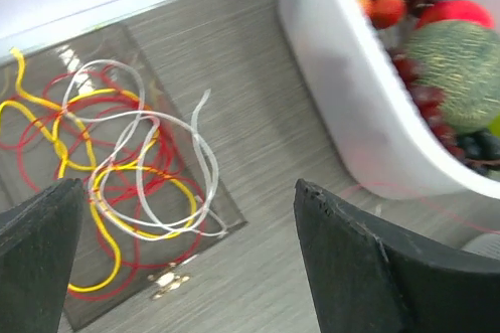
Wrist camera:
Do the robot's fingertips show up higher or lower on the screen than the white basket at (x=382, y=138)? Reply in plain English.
The robot's fingertips are lower in the image.
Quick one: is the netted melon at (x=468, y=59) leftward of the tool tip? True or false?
false
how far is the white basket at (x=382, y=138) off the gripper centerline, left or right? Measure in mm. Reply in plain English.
Close to 167 mm to the right.
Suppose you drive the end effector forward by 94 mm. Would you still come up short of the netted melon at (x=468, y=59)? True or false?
true
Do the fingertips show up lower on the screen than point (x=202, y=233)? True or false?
False.
